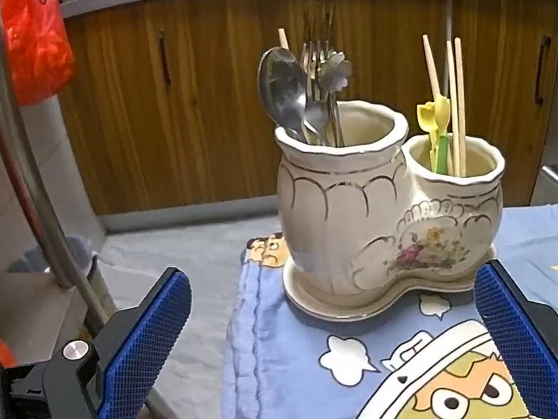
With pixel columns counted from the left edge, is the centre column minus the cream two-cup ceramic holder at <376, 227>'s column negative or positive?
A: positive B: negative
B
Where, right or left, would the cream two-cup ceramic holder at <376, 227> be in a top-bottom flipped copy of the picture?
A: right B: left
A
